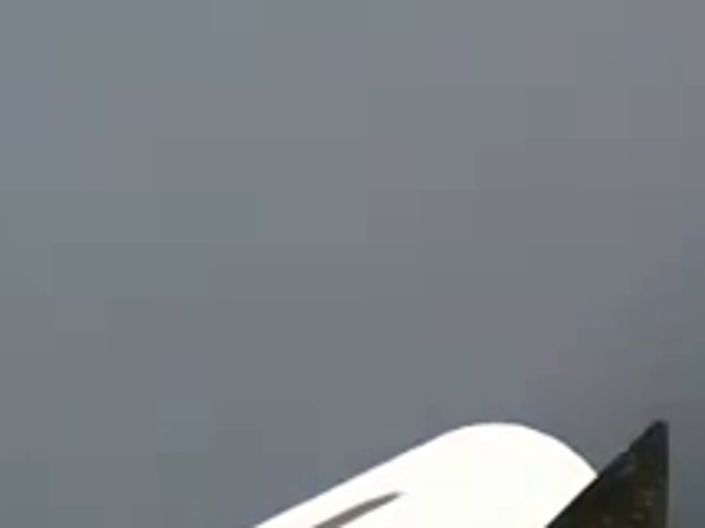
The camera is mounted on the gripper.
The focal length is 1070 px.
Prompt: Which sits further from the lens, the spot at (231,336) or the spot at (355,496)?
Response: The spot at (231,336), I'd say.

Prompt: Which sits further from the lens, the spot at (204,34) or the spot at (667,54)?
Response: The spot at (204,34), I'd say.

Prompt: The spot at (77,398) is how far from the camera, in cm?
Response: Looks like 31.6 centimetres.

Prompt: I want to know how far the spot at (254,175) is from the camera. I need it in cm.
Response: 31.5 centimetres.

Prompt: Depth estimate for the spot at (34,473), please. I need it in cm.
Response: Close to 31.4 centimetres.

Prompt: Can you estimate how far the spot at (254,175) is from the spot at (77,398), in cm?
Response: Roughly 7.6 centimetres.

